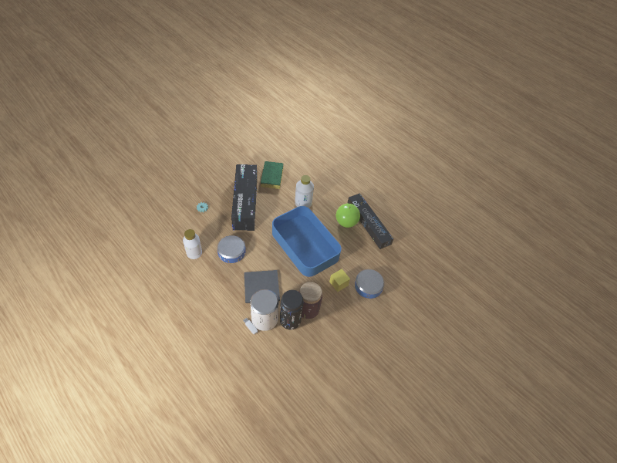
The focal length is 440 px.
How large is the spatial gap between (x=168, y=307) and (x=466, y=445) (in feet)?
2.809

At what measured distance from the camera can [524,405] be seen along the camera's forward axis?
1.159 m

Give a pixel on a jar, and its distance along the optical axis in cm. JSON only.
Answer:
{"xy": [311, 299], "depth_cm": 117.6}

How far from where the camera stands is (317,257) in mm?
1379

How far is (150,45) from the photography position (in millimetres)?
1974

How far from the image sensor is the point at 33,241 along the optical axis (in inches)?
52.89

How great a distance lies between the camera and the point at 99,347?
116.8 centimetres

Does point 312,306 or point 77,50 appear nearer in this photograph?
point 312,306

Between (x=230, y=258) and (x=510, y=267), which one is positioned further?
(x=510, y=267)

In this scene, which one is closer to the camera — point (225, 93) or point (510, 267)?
point (510, 267)

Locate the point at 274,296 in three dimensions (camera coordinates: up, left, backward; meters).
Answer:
(-0.172, 0.088, -1.170)

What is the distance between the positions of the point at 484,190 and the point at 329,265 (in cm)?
66.9

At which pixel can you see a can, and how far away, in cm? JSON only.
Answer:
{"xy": [231, 248], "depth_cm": 133.7}

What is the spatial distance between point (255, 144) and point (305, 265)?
553 millimetres

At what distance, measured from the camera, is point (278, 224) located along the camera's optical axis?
143.2 centimetres

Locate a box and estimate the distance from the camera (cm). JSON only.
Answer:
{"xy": [244, 197], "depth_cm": 141.4}

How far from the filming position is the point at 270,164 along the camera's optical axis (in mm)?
1567

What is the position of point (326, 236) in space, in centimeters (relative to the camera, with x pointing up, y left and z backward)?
(-1.6, -5.7, -140.5)

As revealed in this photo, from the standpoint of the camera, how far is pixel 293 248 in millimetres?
1393

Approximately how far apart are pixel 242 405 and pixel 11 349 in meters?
0.620
